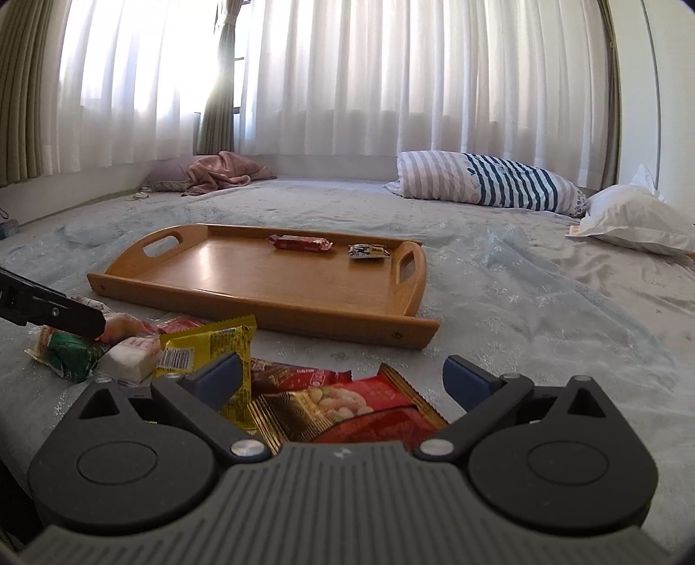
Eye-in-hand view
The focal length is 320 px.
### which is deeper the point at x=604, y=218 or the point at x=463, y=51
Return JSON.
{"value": "point at x=463, y=51"}

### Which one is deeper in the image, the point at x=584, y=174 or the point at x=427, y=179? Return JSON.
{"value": "point at x=584, y=174"}

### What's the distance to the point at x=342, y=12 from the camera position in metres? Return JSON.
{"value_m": 1.39}

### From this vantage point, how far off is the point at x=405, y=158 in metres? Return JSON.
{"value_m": 1.32}

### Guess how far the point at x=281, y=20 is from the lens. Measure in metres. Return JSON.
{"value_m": 1.45}

